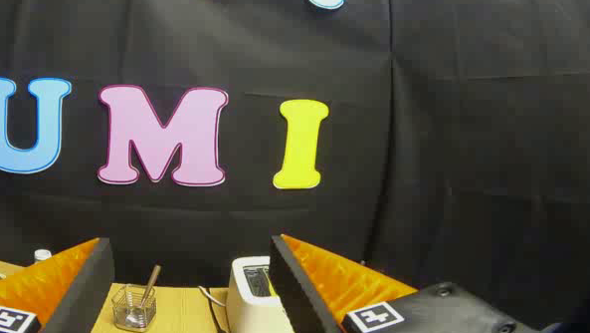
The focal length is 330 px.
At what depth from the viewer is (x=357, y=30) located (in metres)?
1.093

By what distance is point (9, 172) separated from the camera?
661mm

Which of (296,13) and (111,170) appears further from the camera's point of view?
(296,13)

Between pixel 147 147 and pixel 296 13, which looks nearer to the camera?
pixel 147 147

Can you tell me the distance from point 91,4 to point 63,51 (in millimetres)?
190

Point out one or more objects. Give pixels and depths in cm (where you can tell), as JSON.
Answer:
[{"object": "glass jar", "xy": [133, 308]}, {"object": "white toaster", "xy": [257, 301], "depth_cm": 54.4}]

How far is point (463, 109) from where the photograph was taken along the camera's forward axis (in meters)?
0.966

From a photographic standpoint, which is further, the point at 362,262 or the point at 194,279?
the point at 362,262

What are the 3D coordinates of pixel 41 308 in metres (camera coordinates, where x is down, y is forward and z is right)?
(0.060, 0.072, -0.074)

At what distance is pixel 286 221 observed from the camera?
1.037 m

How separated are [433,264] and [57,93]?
4.354 ft

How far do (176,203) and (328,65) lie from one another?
0.704 meters

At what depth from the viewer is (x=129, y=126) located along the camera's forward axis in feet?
2.603

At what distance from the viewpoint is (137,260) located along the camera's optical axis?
2.827 feet

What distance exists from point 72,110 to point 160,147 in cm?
28.5

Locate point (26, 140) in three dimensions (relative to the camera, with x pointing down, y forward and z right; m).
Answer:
(-0.046, 0.666, -0.737)

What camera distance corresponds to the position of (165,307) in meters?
0.687

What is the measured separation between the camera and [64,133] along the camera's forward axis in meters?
0.717
